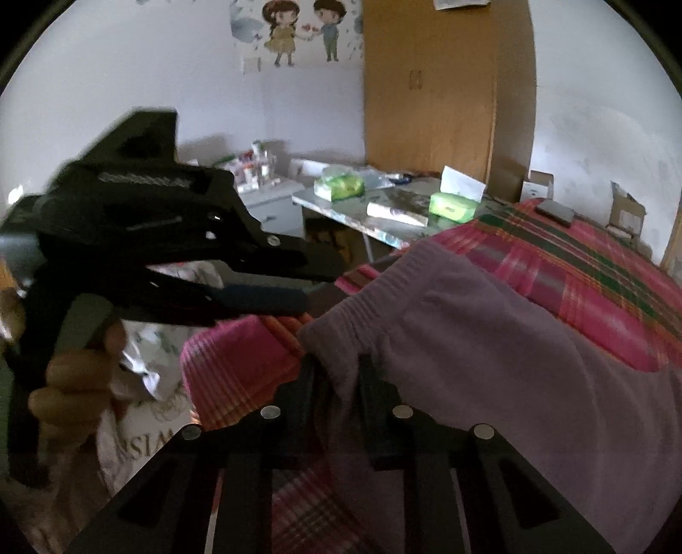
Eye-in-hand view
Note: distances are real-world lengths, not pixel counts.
**Q: distance between the spot at (134, 205) and the spot at (527, 405)?**
Around 19.2 centimeters

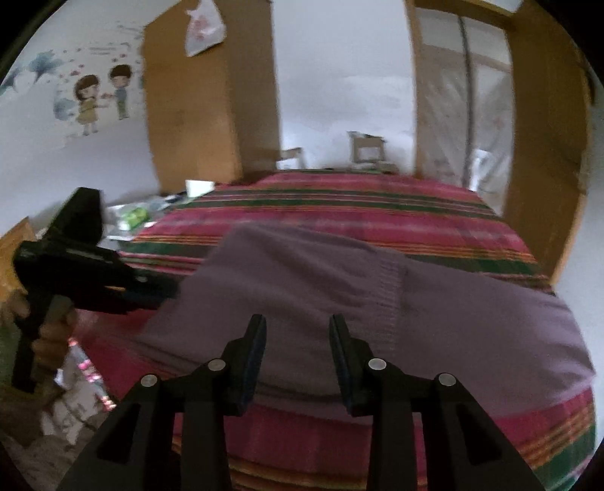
**Q: distance between the spot at (422, 323) and the spot at (384, 72)?**
Around 156.5 centimeters

